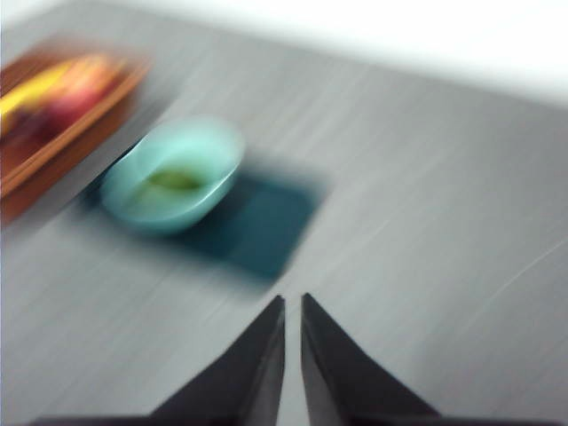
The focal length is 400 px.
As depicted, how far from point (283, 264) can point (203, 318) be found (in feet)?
0.312

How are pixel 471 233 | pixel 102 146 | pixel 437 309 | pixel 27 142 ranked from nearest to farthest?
pixel 437 309, pixel 471 233, pixel 27 142, pixel 102 146

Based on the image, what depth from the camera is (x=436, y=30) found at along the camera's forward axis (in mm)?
699

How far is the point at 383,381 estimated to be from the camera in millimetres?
76

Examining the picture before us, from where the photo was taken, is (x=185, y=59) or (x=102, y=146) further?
(x=185, y=59)

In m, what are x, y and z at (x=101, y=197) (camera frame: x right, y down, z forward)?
(-0.226, -0.017, 0.479)

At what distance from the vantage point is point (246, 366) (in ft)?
0.266

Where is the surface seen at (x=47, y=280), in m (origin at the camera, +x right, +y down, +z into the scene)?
(-0.245, 0.070, 0.405)

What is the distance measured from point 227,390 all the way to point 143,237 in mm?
398

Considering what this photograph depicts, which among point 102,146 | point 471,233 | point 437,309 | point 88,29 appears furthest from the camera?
point 88,29

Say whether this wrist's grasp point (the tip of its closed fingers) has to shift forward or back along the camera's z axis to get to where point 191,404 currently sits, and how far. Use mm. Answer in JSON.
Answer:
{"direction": "back", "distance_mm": 54}

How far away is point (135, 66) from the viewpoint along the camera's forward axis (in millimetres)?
570

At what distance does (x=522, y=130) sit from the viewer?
59.0 cm

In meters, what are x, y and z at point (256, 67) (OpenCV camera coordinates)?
(-0.060, -0.249, 0.692)

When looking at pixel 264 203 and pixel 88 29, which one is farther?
pixel 88 29

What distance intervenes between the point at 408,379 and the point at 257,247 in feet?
0.639

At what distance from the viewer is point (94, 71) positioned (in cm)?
54.0

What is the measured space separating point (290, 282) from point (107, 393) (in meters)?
0.187

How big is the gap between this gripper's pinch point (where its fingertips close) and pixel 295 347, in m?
0.260

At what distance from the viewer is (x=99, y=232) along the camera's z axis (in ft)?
1.472

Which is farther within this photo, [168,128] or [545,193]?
[168,128]

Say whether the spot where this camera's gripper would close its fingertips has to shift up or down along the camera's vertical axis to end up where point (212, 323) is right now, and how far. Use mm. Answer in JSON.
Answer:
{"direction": "down", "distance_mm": 76}

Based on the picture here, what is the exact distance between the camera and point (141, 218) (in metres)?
0.457

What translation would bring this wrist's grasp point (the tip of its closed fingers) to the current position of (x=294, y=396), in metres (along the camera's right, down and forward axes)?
(0.002, 0.125, 0.214)

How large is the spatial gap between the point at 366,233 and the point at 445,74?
1.262ft

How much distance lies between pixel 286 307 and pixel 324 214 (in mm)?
130

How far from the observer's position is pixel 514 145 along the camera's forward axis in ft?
1.862
